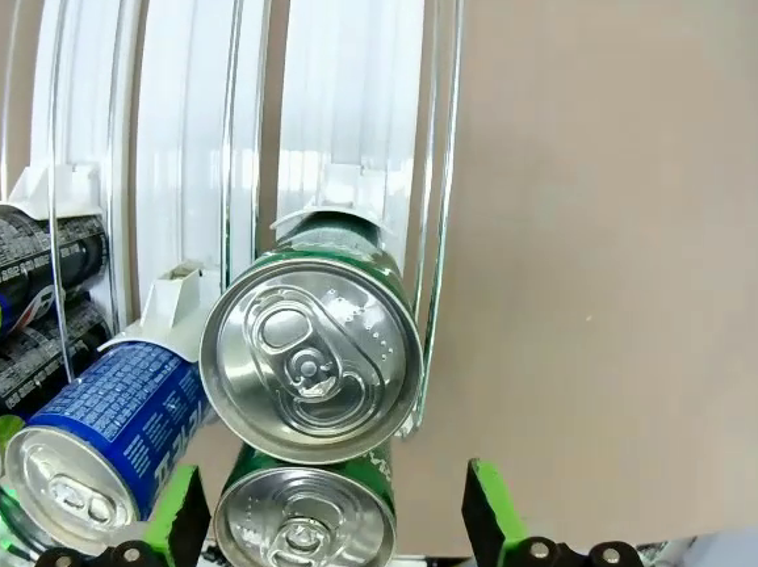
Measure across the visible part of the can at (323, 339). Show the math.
Physical span ≈ 5.0 cm
Edge pixels: (203, 378), (410, 311)
Apparent span = √((410 - 203)² + (378 - 311)²) = 218 px
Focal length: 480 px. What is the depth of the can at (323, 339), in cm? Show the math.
Distance from the camera = focal length · physical span / apparent span = 480 · 5.0 / 218 = 11.0 cm
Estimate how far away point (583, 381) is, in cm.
26.0
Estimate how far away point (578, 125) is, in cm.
21.4
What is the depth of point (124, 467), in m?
0.125
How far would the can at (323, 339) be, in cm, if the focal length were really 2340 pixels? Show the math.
Distance from the camera = focal length · physical span / apparent span = 2340 · 5.0 / 218 = 53.7 cm
